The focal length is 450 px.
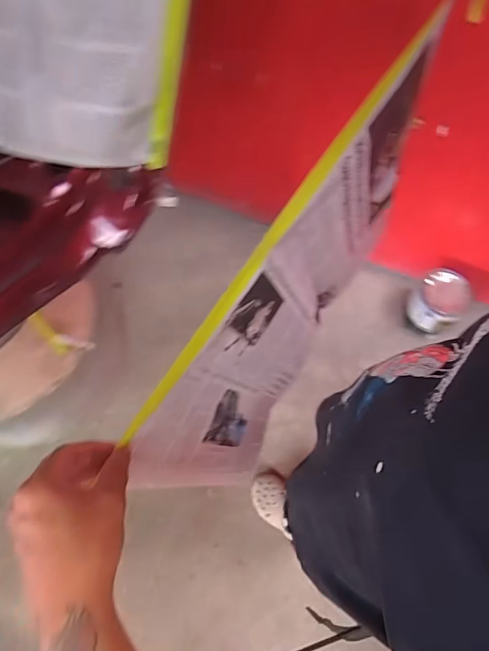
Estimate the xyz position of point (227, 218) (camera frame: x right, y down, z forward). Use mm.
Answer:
(-60, -405, 1689)

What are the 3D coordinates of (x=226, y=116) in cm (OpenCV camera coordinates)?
(-4.4, -56.7, 120.8)

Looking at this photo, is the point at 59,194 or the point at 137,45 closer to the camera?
the point at 137,45

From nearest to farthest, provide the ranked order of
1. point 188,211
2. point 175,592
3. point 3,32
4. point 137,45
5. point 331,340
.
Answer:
point 137,45 → point 3,32 → point 175,592 → point 331,340 → point 188,211

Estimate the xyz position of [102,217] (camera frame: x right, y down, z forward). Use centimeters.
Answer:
(-17.1, -13.2, 55.1)

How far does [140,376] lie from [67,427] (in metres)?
0.27

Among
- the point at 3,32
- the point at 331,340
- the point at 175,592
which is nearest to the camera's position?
the point at 3,32

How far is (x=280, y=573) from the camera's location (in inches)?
48.65

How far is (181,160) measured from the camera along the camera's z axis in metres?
1.38

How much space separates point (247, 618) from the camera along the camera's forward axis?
1.20 metres

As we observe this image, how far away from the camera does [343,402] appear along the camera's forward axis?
0.46 meters

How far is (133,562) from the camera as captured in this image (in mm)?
1237

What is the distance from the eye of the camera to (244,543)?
127.8cm

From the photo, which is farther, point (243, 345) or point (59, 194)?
point (59, 194)

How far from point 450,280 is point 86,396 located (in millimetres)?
1158

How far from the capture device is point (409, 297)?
1.52m

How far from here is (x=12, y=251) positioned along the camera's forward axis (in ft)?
1.69

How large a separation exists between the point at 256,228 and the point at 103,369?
2.531 feet

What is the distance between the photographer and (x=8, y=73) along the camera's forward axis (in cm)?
51.5

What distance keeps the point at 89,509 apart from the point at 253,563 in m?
1.09

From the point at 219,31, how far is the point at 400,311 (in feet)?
3.33

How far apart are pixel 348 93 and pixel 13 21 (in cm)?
97.9

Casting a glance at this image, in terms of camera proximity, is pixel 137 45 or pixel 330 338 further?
pixel 330 338
